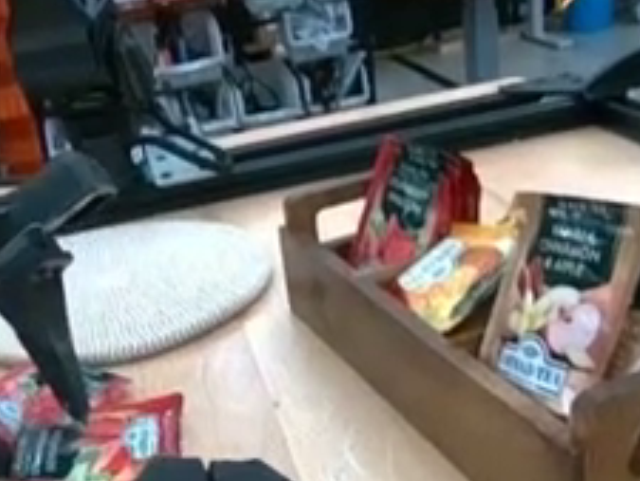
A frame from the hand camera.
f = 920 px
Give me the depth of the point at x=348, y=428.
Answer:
~16.1 in
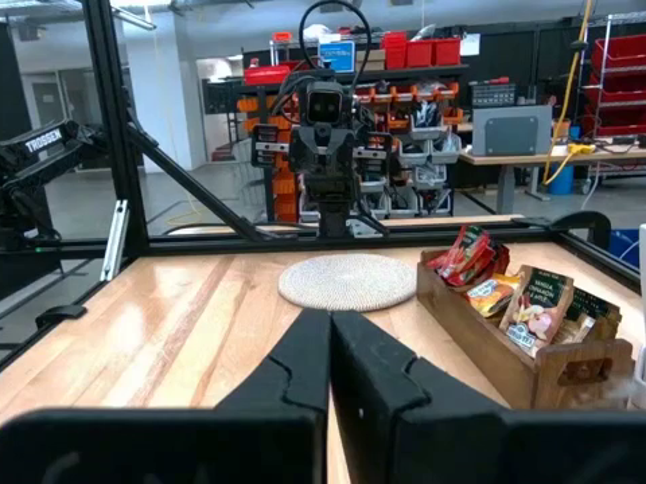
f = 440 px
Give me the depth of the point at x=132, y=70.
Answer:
~173.6 in
